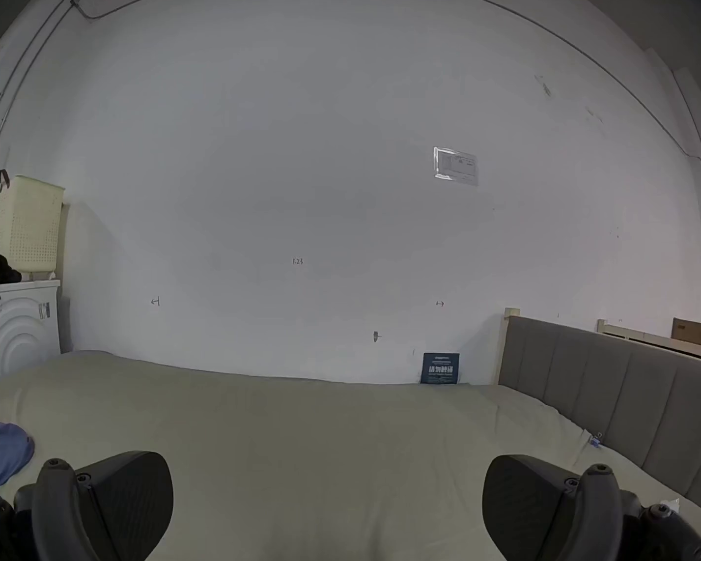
- How far is pixel (307, 320) located from pixel (315, 361) (centimeters)? Tell me briefly.
- About 17.4 centimeters, straight-line.
- Give me the depth of pixel (86, 294). Give it in centimeters. Answer in a sentence.
- Pixel (86, 294) sits about 100.5 centimeters away.
- Which is the more faraway one, pixel (351, 430) or pixel (377, 329)? Answer in a sentence.
- Pixel (377, 329) is further.
- In terms of depth, which comes first from the camera: pixel (142, 223) or pixel (507, 155)? Answer in a sentence.
- Pixel (142, 223) is in front.
- I'd like the distance from the camera to pixel (315, 361). Give it in centimeters. Answer in a sentence.
- It's about 111.0 centimeters away.
- Give the depth of pixel (307, 320) relative to the camera. Give it in centimeters. Answer in a sentence.
- The camera is 111.2 centimeters from pixel (307, 320).
- How far off is pixel (507, 155) from pixel (86, 294) (centimeters)? Tell me briefly.
- Estimated: 227.4 centimeters.
